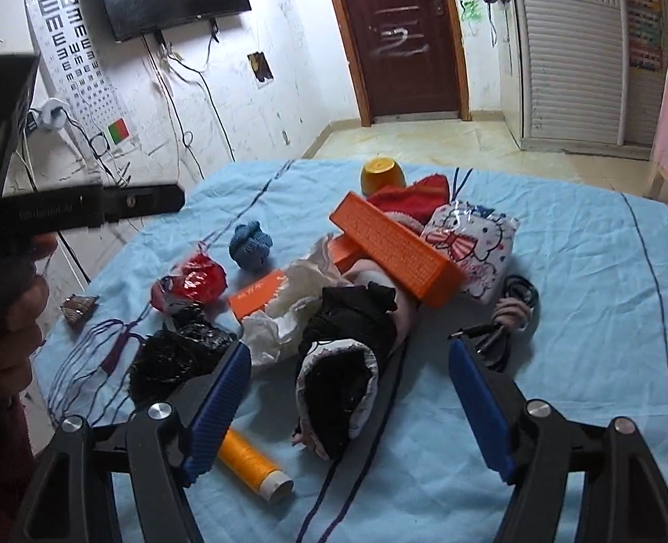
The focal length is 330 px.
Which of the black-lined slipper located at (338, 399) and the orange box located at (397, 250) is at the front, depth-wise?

The black-lined slipper is closest.

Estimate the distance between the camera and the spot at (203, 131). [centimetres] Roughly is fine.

126 cm from the camera.

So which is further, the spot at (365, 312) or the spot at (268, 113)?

I think the spot at (268, 113).

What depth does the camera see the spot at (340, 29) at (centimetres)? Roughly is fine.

Around 199 cm.

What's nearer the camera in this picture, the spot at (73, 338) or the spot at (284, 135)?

It looks like the spot at (73, 338) is nearer.

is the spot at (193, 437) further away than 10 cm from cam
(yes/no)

no

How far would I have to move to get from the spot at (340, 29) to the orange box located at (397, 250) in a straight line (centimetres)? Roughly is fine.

Close to 257 cm.

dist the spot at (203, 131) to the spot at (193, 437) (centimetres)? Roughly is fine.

I'd say 146 cm.

